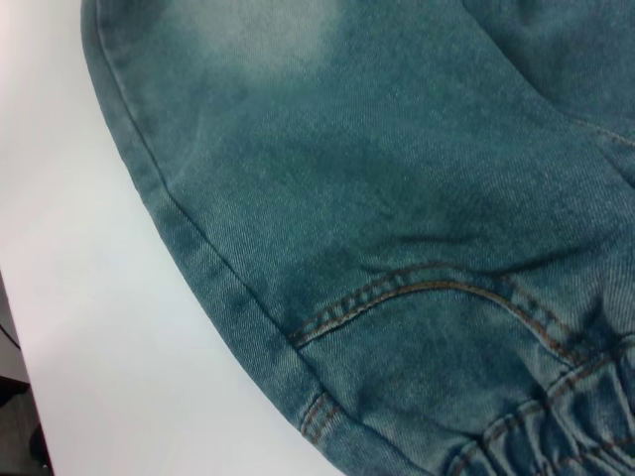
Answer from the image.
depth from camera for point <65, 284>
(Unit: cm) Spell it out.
thirty-one centimetres
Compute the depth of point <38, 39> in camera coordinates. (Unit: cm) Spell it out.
forty centimetres
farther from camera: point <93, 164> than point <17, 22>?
no
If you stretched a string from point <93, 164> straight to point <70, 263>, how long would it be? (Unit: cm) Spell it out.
six centimetres
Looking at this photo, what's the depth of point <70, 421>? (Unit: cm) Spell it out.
twenty-eight centimetres
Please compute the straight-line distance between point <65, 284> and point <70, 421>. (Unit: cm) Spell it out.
seven centimetres
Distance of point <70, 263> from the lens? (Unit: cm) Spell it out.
thirty-two centimetres
